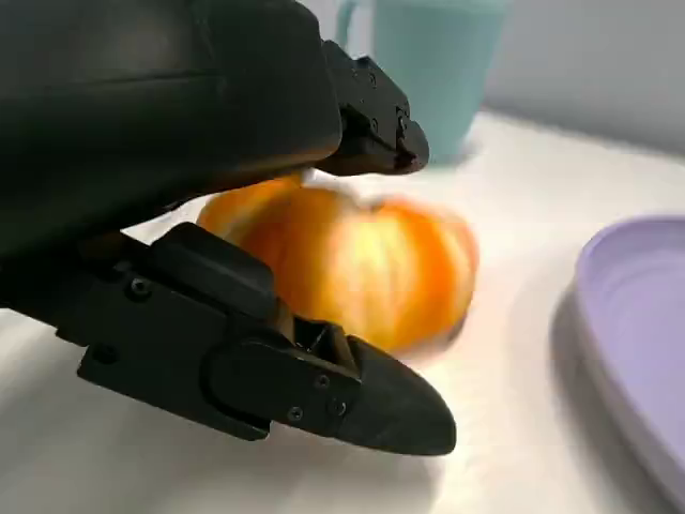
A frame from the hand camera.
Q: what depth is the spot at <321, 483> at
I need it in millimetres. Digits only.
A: 122
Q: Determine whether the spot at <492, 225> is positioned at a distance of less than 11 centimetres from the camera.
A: nope
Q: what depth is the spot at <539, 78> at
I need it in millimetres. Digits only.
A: 383
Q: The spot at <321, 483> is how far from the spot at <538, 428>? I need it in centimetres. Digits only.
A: 7.3
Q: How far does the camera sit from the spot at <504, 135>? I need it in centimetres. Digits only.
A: 35.8
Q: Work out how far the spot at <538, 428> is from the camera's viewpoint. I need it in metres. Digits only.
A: 0.138
